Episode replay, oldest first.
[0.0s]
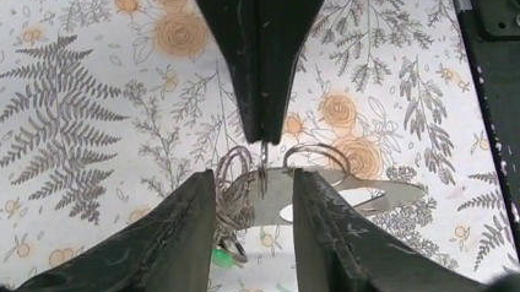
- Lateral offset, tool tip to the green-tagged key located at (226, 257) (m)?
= left 0.02
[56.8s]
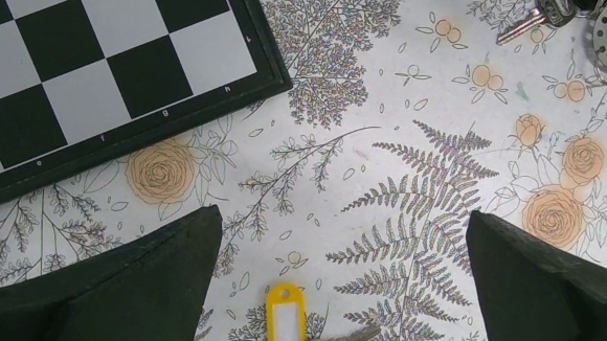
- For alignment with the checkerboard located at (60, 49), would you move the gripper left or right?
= left
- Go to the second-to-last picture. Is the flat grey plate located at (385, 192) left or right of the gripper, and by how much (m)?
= right 0.10
